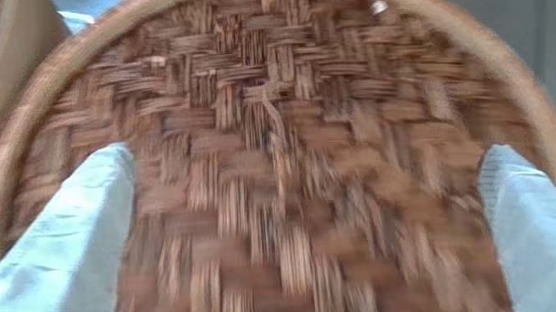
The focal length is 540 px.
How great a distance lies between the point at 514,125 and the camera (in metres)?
0.26

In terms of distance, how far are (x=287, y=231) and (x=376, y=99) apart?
8.2 cm

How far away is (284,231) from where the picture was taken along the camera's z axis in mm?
246

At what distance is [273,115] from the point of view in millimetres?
271

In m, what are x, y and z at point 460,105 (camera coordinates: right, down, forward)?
(0.091, -0.025, 0.272)

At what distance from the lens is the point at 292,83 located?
0.919 feet

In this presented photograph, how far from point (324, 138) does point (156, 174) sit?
83 mm

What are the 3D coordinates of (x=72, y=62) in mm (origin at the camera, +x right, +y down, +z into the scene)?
(-112, -51, 293)

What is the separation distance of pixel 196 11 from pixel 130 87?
0.06m

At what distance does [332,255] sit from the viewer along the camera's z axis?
0.24 m

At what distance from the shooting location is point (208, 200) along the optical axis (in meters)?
0.25

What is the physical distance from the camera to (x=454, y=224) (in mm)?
252

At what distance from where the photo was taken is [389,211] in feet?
0.83

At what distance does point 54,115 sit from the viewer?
285 mm

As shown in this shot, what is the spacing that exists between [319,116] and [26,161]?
15.3 cm

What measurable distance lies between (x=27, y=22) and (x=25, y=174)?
0.289 feet

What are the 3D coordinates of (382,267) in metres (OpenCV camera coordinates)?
(0.046, 0.050, 0.242)

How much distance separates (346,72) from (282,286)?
11.5 centimetres
